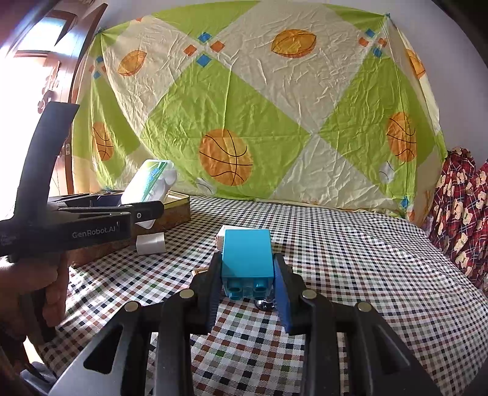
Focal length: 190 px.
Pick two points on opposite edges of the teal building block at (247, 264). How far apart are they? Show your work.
Physical span ≈ 4.7 cm
Edge pixels: (247, 298), (249, 228)
Apparent span = sqrt((249 - 247)^2 + (298 - 228)^2) = 70 px
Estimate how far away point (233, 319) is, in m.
0.160
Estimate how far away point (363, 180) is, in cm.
45.8
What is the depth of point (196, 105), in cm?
46.2
